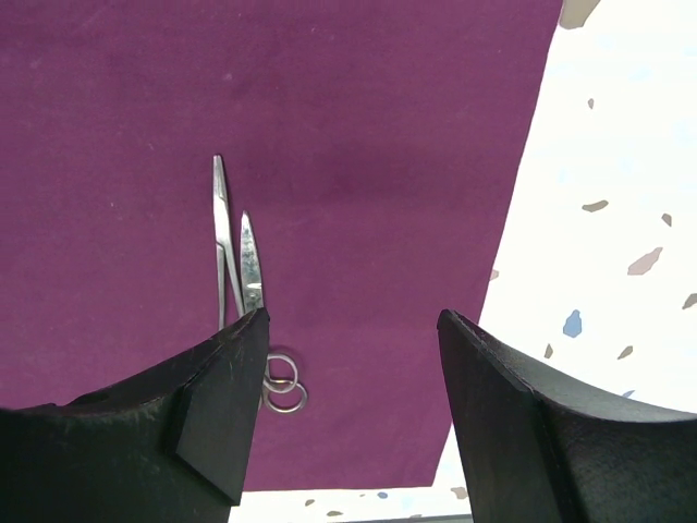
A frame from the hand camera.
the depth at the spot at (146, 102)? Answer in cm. 18.0cm.
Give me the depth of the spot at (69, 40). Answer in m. 0.166m.
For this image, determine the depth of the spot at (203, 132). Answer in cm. 18.8cm.
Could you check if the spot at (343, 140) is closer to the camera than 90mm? No.
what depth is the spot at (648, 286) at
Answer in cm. 25.3cm.
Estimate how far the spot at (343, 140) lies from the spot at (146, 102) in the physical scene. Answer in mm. 85mm.
